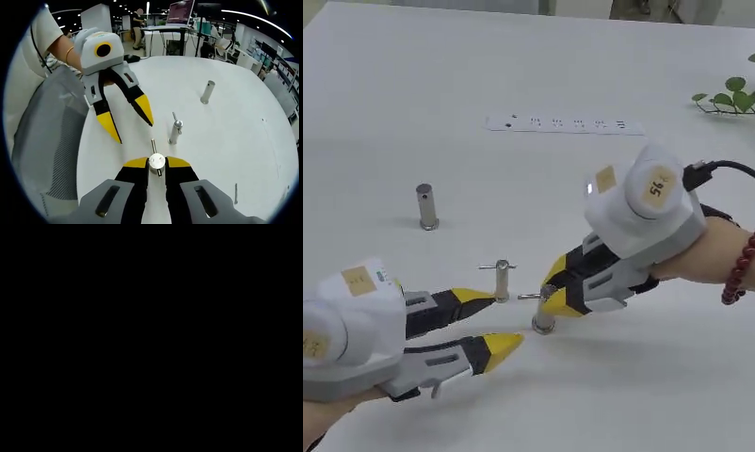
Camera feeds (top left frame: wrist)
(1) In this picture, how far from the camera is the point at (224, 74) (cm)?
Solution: approx. 37.2 cm
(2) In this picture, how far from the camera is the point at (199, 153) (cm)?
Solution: approx. 16.6 cm
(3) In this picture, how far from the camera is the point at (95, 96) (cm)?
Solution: approx. 12.8 cm
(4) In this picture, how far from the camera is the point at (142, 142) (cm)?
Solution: approx. 18.6 cm
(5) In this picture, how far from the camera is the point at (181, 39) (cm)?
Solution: approx. 61.5 cm
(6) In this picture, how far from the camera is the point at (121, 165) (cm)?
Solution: approx. 15.6 cm
